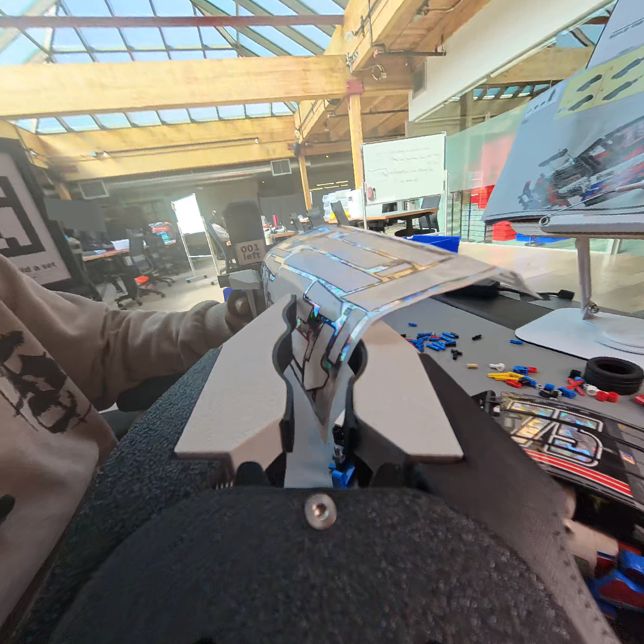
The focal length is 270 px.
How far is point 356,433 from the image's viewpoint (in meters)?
0.072

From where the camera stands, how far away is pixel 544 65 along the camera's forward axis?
12.611 feet

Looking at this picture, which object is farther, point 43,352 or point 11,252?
point 11,252

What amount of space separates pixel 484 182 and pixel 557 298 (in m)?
5.049

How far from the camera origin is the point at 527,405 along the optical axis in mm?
193

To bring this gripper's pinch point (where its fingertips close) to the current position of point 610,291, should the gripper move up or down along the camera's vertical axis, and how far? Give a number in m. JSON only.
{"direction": "up", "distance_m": 0.227}

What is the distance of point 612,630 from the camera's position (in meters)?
0.134

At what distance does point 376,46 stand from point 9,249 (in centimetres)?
571.9

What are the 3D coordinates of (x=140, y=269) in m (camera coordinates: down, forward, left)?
(-0.788, 4.080, 2.742)

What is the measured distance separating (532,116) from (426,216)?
3.647 meters

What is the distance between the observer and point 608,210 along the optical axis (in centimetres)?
31.1

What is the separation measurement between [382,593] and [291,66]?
6.465 m

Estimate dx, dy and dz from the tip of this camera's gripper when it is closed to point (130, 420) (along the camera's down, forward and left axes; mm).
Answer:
(150, 220, 265)

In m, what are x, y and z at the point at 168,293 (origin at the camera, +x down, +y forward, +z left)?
(-0.469, 4.526, 2.576)

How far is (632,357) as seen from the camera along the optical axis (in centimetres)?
32.5

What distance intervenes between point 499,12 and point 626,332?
218.10 inches

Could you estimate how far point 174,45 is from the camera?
15.797 ft

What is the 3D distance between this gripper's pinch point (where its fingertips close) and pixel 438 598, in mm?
127

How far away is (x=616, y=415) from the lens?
256 millimetres

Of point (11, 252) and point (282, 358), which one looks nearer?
point (282, 358)

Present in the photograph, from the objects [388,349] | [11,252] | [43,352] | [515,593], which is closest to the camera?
[515,593]

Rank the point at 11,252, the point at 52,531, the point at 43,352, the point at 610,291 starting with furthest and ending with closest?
the point at 610,291 → the point at 11,252 → the point at 43,352 → the point at 52,531

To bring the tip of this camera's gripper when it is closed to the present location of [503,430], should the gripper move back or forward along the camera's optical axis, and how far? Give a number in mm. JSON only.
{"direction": "back", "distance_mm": 84}

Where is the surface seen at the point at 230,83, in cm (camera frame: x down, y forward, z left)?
(-397.5, 449.4, 152.0)

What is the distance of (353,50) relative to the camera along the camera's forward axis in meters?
4.660

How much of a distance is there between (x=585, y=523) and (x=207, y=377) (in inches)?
8.07

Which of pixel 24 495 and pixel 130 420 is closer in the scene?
pixel 24 495
